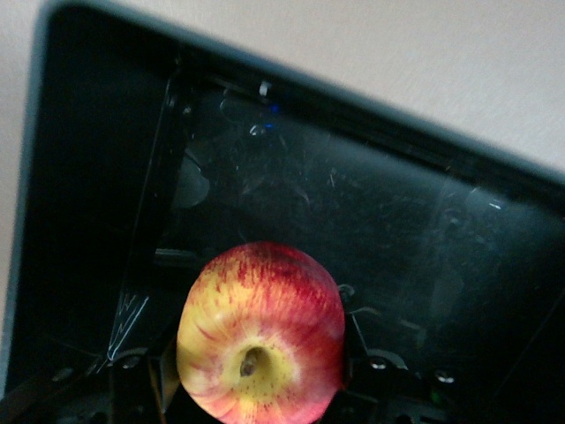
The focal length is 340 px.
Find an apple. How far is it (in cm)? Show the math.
Pixel: (260, 339)
Edges: (177, 333), (344, 333)
Apparent size = 344 - 177 = 167 px
Real size ~ 6.3 cm
Depth = focal length * real size / apparent size = 340 * 6.3 / 167 = 12.8 cm
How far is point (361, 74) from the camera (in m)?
0.201
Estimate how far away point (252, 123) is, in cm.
20.8
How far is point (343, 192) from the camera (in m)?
0.221
